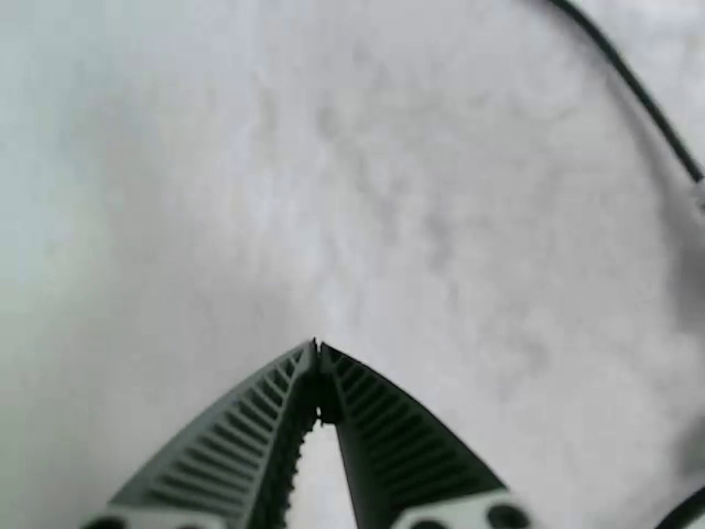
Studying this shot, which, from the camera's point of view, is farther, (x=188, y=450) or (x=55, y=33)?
(x=55, y=33)

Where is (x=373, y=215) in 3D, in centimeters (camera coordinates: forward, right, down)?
(16.6, 0.6, -1.6)

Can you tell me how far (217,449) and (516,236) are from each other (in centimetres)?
11.0

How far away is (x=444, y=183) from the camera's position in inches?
6.41

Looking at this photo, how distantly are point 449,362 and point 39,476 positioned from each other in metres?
0.154

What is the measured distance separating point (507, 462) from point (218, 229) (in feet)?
0.399

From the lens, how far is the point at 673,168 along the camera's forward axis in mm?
151

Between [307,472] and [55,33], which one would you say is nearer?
[307,472]

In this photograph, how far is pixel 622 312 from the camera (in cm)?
15.1

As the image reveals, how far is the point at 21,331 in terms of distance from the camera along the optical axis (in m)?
0.187

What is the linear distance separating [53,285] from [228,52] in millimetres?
108

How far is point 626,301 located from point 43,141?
0.213 m

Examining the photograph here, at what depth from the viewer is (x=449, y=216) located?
0.162m

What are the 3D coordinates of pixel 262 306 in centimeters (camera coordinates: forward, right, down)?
(17.1, -3.2, 1.5)

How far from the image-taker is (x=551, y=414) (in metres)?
0.152

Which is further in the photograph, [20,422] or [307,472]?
[20,422]

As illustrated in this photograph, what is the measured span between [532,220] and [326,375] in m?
0.084

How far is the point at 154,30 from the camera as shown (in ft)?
0.609

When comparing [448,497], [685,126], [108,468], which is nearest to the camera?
[448,497]

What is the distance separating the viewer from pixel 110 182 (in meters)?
0.185

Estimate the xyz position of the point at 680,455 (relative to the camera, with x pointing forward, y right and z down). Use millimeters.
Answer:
(145, 95, 56)

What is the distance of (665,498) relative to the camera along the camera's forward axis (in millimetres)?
145

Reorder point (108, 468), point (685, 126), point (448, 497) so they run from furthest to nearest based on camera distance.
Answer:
point (108, 468), point (685, 126), point (448, 497)
